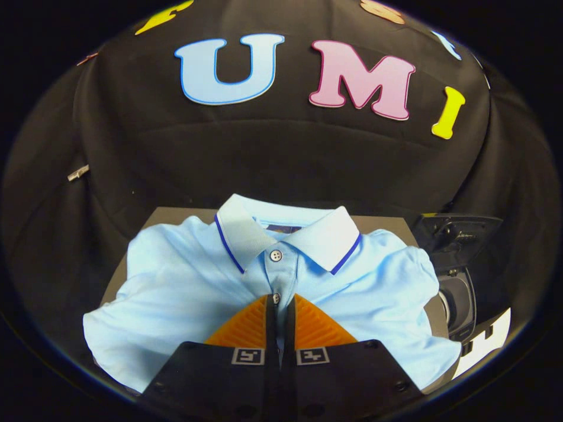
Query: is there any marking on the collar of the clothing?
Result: yes, there's a dark blue stripe along the edge on each side of the collar.
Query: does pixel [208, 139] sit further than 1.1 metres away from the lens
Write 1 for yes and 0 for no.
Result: 0
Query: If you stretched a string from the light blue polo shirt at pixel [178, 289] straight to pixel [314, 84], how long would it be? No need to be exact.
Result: 0.63 metres.
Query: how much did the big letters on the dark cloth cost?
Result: can't tell from the photo
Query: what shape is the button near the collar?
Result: small and round
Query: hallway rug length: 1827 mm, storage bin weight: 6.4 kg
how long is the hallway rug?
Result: the hallway rug is 1827 mm long.
